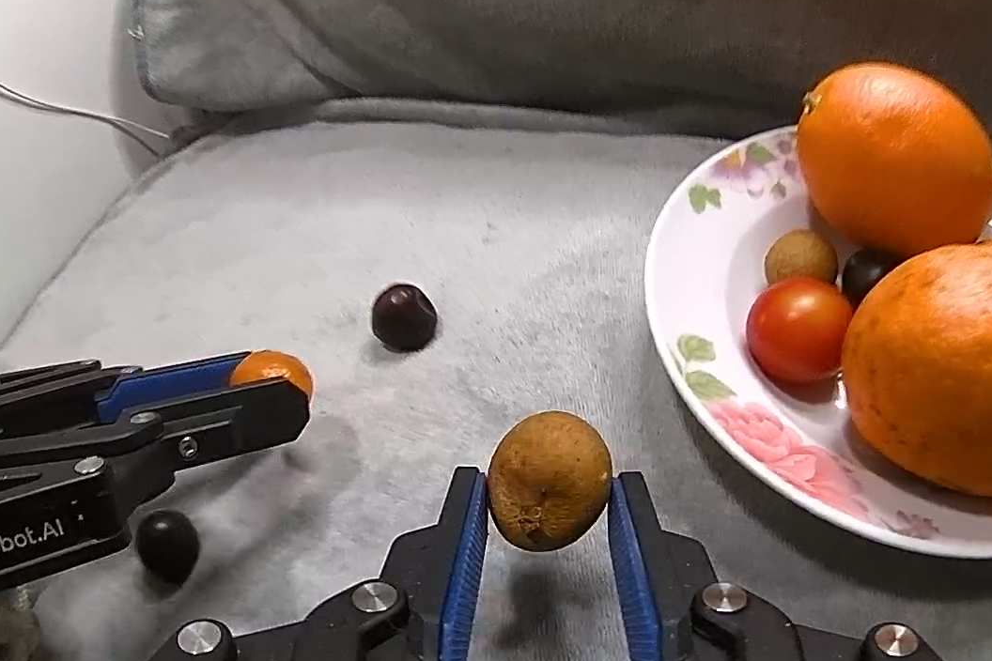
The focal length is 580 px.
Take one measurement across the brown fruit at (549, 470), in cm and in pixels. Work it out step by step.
Physical span ~ 3.2 cm
Edge pixels: (544, 412), (556, 550)
Span in the image = sqrt((556 - 544)**2 + (550 - 412)**2) = 139 px
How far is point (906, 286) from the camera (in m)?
0.107
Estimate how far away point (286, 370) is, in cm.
16.1
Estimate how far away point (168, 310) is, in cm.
25.9
